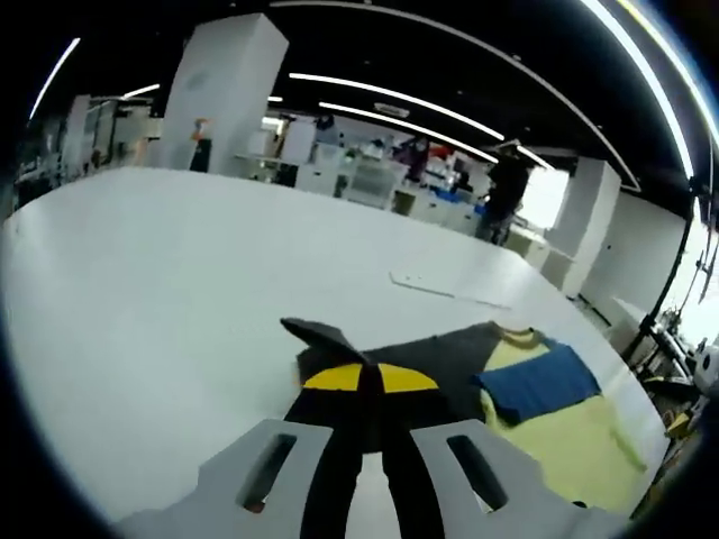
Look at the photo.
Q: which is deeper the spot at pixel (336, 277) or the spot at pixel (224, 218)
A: the spot at pixel (224, 218)
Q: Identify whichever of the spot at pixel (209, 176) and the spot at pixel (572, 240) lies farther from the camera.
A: the spot at pixel (572, 240)
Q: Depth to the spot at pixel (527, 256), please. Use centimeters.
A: 247.2 cm
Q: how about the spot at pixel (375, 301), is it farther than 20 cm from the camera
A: yes
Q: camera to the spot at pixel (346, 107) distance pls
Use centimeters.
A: 549.1 cm
